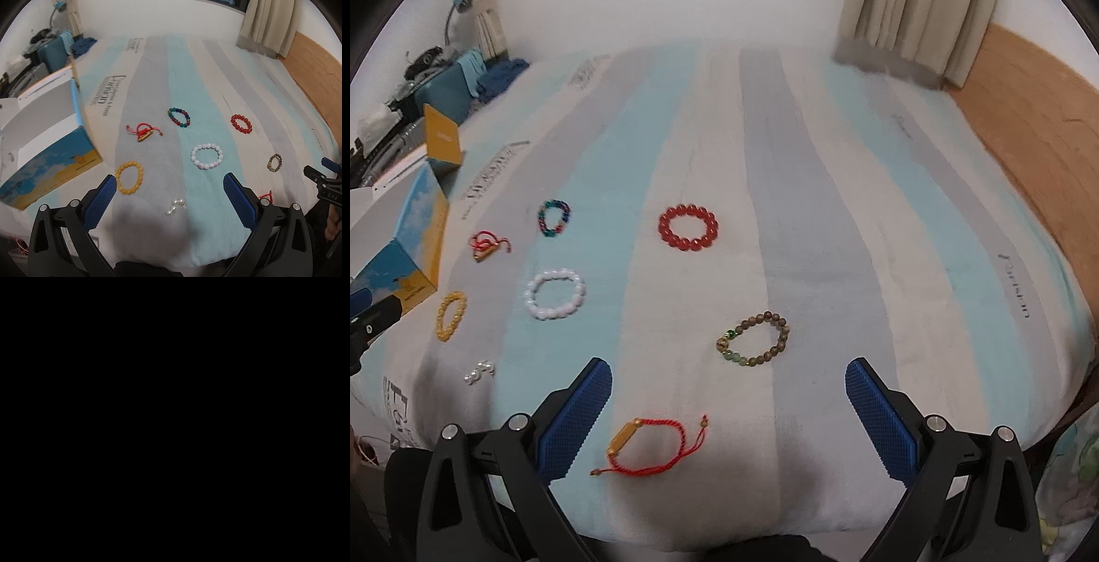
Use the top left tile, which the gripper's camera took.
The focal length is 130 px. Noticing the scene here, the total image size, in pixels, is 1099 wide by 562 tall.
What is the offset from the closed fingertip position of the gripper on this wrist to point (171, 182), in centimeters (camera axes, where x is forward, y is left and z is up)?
(12.3, -0.4, -5.1)

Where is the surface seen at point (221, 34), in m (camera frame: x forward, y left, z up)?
(0.836, -0.470, 0.970)

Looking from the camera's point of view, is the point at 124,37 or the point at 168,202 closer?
the point at 168,202

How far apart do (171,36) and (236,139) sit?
3.280 feet

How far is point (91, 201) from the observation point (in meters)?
0.066

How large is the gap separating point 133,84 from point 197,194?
424mm

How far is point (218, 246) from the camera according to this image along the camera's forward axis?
0.180m

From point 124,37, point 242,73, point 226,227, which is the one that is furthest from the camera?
point 124,37

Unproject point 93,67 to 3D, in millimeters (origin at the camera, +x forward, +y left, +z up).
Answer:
(559, 427, 407)

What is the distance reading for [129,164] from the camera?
0.263 metres

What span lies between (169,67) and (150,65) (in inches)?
3.66

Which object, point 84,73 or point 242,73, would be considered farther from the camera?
point 242,73

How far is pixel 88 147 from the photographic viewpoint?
0.208m

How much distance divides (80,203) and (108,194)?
0.095 ft

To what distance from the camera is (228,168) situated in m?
0.280

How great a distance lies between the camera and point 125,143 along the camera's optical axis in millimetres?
295

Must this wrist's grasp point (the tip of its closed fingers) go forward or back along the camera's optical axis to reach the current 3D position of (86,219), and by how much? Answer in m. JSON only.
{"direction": "back", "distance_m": 0.077}

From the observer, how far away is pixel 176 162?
11.01 inches

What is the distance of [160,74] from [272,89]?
2.205ft

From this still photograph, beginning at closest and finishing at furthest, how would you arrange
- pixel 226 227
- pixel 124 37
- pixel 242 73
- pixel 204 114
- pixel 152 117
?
pixel 226 227, pixel 152 117, pixel 204 114, pixel 242 73, pixel 124 37

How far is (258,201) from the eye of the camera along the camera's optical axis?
64 mm

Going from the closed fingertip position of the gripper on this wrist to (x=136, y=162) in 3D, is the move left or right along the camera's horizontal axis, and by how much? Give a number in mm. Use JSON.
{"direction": "left", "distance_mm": 70}

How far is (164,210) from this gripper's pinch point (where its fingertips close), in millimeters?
133

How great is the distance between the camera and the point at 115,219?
19.9 centimetres

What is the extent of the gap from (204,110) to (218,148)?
0.458ft

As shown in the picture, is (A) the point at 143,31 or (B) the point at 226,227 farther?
(A) the point at 143,31

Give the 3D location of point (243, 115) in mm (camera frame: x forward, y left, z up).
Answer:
(391, -250, 83)
